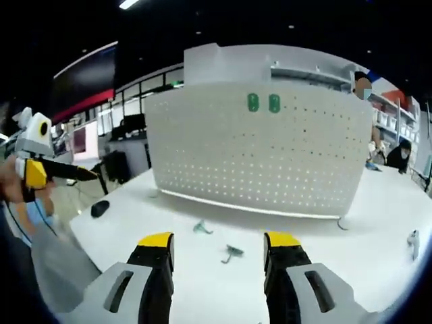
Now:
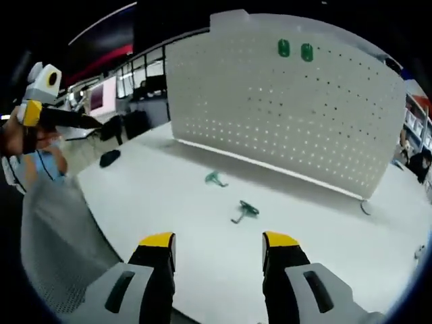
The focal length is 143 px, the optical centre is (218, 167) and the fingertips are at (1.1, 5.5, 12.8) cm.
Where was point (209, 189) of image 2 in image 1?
[197, 237]
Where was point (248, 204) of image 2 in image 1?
[233, 247]
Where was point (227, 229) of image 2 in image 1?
[218, 269]
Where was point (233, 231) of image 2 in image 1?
[223, 270]
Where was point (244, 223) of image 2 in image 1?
[232, 263]
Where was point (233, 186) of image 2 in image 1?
[218, 232]
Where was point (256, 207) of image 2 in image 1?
[240, 248]
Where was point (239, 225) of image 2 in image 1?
[228, 265]
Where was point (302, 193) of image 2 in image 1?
[281, 228]
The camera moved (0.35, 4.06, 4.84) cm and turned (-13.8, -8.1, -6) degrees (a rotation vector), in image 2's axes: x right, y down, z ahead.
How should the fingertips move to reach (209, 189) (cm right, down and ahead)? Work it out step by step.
In image 1: (197, 237)
Lens distortion: small
With the camera's turn undone = (197, 237) rotated by (13.8, 8.1, 6) degrees = (213, 196)
Shift in y = 196 - 189 = 7 px, too small to triangulate
Estimated depth ≈ 31.7 cm
Right of the camera = (x - centre x) · depth / focal length = (209 - 218) · 31.7 / 143 = -2.0 cm
Down from the camera = (y - centre y) · depth / focal length = (189 - 167) · 31.7 / 143 = 4.9 cm
Offset = (right, down, depth) - fingertips = (-2.0, 4.9, 31.7) - (1.1, 5.5, 12.8) = (-3.1, -0.6, 18.9) cm
Would closing now pinch that exact spot? no
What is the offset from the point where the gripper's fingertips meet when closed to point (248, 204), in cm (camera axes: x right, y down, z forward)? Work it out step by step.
In image 1: (233, 247)
Lens distortion: too large to triangulate
Estimated depth ≈ 25.5 cm
Right of the camera ≈ 5.4 cm
Down from the camera ≈ 6.9 cm
Offset = (right, down, depth) - fingertips = (5.4, 6.9, 25.5) - (1.1, 5.5, 12.8) = (4.3, 1.4, 12.7) cm
Would closing now pinch that exact spot? no
